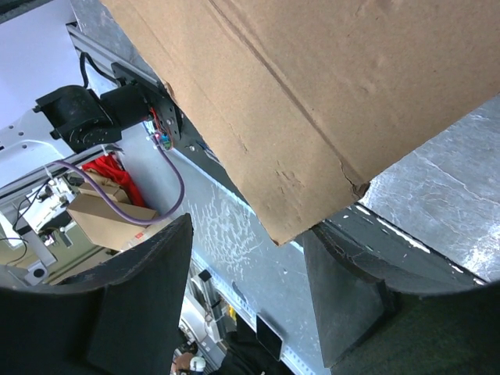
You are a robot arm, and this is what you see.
(1) How far does the hand have to reach forward to get level with the cardboard at (311,94)?
Solution: Close to 0.4 inches.
(2) On which side, left or right, of the fingers is the cardboard at (311,94)?
Solution: For the cardboard at (311,94), it's right.
